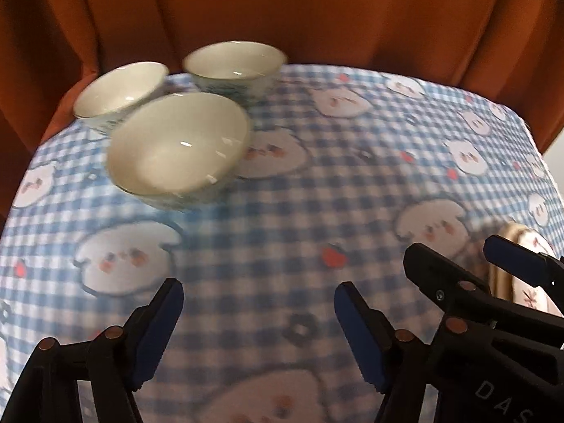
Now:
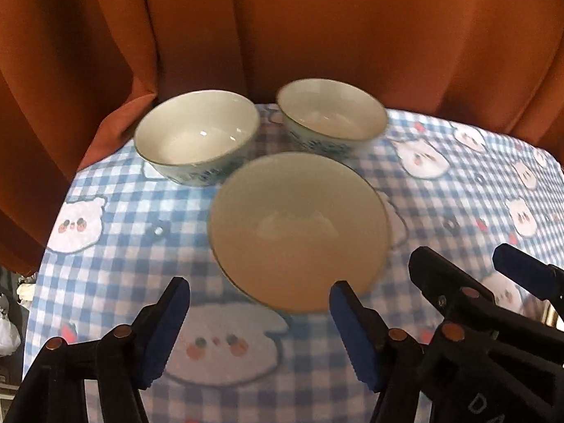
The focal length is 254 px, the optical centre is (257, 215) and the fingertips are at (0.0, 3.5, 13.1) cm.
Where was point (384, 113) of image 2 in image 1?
[282, 59]
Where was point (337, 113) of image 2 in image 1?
[244, 67]
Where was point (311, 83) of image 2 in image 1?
[217, 45]
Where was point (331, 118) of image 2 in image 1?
[239, 72]
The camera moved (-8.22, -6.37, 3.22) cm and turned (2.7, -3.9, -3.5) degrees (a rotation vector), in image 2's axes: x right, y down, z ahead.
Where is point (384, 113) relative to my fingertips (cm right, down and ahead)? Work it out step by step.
In image 1: (282, 59)
Lens distortion: too large to triangulate
Depth ≈ 24.4 cm
Right of the camera ≈ 14.4 cm
Down from the camera ≈ -11.6 cm
From the fingertips = (right, down, depth) − fingertips = (14.4, -11.6, 24.4) − (0.0, 3.5, 13.1) = (14.4, -15.1, 11.3) cm
Between the fingers? no
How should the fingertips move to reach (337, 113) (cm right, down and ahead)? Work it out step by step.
In image 1: (244, 67)
Lens distortion: too large to triangulate
Depth ≈ 28.9 cm
Right of the camera ≈ 10.1 cm
Down from the camera ≈ -12.9 cm
From the fingertips = (right, down, depth) − fingertips = (10.1, -12.9, 28.9) − (0.0, 3.5, 13.1) = (10.1, -16.4, 15.8) cm
Between the fingers? no
